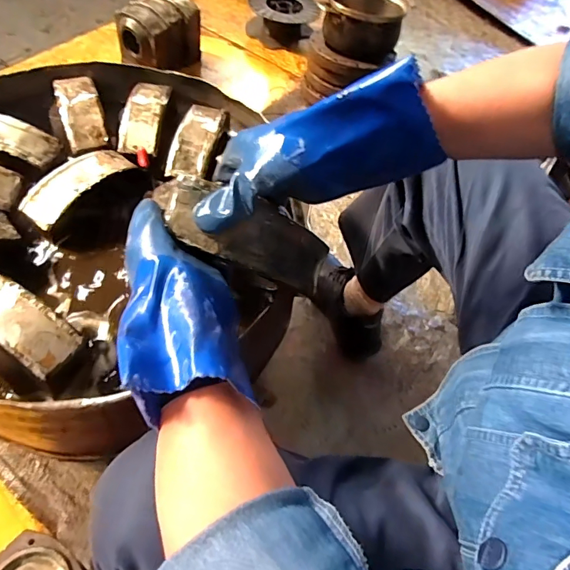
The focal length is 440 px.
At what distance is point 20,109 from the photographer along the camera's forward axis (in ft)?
2.158

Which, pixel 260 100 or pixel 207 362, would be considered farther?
pixel 260 100

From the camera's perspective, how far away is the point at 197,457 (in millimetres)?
275

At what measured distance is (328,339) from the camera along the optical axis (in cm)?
91.0

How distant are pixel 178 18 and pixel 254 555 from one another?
4.474 feet

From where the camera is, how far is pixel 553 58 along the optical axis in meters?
0.338

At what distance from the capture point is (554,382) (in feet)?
0.806

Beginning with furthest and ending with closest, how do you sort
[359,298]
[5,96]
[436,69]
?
[436,69] → [359,298] → [5,96]

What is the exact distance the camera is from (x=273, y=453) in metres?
0.297

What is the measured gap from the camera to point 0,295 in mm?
476

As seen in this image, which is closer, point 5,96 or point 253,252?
point 253,252

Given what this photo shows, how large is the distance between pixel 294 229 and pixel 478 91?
7.32 inches

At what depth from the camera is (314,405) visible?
847 mm

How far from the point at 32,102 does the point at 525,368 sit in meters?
0.741

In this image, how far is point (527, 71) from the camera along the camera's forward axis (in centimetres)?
33.7

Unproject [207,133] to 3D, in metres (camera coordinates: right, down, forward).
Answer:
(-0.117, -0.229, 0.664)

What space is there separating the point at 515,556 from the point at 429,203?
452 millimetres

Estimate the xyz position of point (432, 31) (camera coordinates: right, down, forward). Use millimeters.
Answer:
(535, -925, 1618)

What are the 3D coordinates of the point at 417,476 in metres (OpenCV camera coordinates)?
(0.124, 0.180, 0.424)

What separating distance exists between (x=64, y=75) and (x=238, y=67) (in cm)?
81.0

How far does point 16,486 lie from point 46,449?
256mm

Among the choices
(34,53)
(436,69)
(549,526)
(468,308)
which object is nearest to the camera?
(549,526)

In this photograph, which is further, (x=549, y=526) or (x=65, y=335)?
(x=65, y=335)
